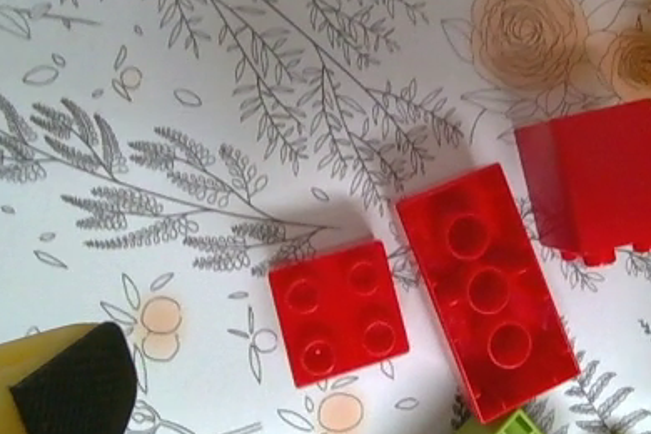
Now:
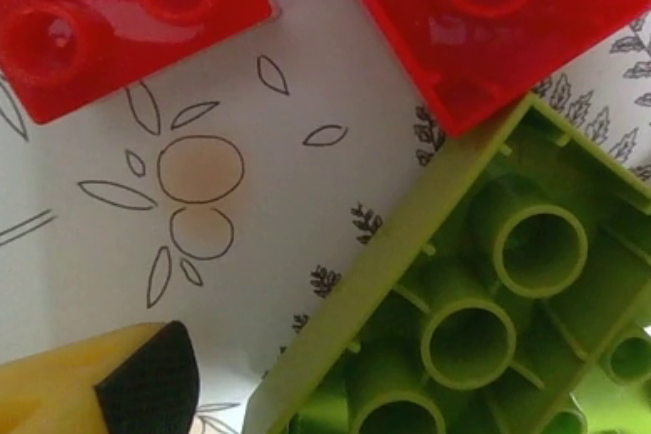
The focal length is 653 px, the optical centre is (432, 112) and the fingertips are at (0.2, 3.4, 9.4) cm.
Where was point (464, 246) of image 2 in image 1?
out of view
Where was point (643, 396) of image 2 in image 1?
out of view
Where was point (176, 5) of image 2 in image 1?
[375, 346]
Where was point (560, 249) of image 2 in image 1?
out of view
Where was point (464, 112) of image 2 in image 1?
[488, 414]
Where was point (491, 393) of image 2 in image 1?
out of view
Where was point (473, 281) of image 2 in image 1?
out of view
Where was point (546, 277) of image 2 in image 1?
out of view
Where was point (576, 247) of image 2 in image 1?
out of view
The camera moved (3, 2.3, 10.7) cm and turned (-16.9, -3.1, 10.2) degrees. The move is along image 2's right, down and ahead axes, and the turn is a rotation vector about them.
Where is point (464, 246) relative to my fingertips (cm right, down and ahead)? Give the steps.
In image 1: out of view, so can't triangulate
Estimated depth ≈ 9.8 cm
Right of the camera = (x − centre x) × depth / focal length = (464 − 432) × 9.8 / 653 = 0.5 cm
Down from the camera = (y − centre y) × depth / focal length = (246 − 112) × 9.8 / 653 = 2.0 cm
From the fingertips = (right, down, depth) − fingertips = (0.5, 2.0, 9.8) − (0.2, 3.4, 9.4) = (0.3, -1.4, 0.4) cm
Would closing now pinch that exact spot? maybe
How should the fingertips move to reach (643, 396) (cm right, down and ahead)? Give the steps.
In image 1: out of view, so can't triangulate
Estimated depth ≈ 11.0 cm
Right of the camera = (x − centre x) × depth / focal length = (643 − 432) × 11.0 / 653 = 3.6 cm
Down from the camera = (y − centre y) × depth / focal length = (396 − 112) × 11.0 / 653 = 4.8 cm
From the fingertips = (right, down, depth) − fingertips = (3.6, 4.8, 11.0) − (0.2, 3.4, 9.4) = (3.4, 1.4, 1.6) cm
Would closing now pinch that exact spot? no
